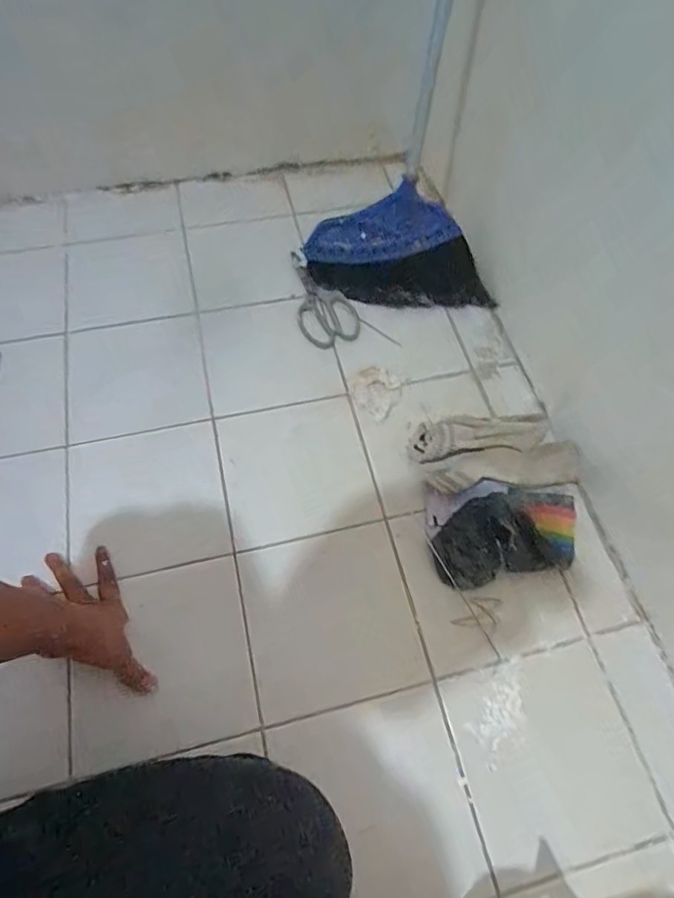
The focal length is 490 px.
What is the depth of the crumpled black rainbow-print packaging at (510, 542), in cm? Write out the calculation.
Edge pixels: (426, 532), (575, 532)
Physical span ≈ 19.2 cm
Span in the image = 575 - 426 = 149 px
Depth = focal length × physical span / span in the image = 490 × 19.2 / 149 = 63.1 cm
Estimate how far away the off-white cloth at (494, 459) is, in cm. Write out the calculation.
Edge pixels: (409, 455), (580, 473)
Physical span ≈ 24.3 cm
Span in the image = √((580 - 409)² + (473 - 455)²) = 172 px
Depth = focal length × physical span / span in the image = 490 × 24.3 / 172 = 69.2 cm
